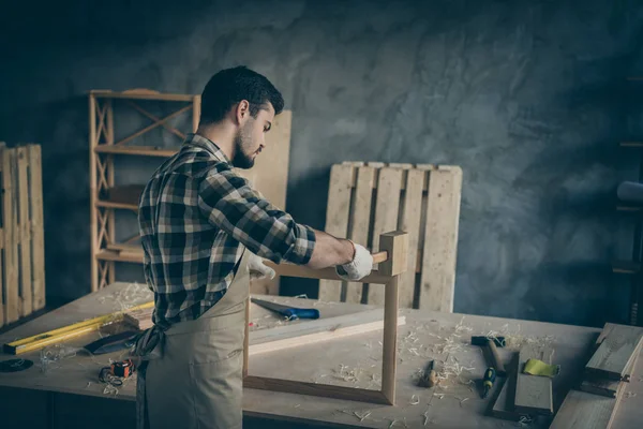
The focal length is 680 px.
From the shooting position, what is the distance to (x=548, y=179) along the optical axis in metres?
5.44

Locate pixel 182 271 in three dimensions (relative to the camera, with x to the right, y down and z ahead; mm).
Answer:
(-456, 188, 2242)

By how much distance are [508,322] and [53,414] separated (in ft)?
7.40

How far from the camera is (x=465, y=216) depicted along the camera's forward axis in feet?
18.5

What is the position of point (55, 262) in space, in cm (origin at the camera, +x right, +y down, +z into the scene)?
(-259, 46, 663)

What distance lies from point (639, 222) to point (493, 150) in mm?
1221

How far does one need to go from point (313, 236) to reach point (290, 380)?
782mm

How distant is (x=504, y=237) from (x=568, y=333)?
2.16 meters

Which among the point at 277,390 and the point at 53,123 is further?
the point at 53,123

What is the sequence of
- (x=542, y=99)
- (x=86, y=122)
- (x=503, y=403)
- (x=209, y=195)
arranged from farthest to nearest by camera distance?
(x=86, y=122) > (x=542, y=99) > (x=503, y=403) > (x=209, y=195)

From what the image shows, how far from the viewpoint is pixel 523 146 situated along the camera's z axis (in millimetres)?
5465

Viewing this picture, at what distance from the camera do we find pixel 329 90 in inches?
230

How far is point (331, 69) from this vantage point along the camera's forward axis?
581cm

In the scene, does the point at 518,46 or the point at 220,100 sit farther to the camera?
the point at 518,46

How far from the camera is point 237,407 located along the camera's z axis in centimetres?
239

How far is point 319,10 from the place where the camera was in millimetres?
5746

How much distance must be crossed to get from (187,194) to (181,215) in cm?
8

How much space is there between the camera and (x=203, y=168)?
2188 mm

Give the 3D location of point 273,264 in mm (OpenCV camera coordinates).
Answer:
(-200, 210, 2867)

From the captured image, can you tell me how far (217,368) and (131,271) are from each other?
14.3 feet

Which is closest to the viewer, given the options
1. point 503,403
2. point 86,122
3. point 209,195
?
point 209,195

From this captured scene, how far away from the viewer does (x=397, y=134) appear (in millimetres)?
5715

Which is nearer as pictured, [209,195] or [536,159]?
[209,195]
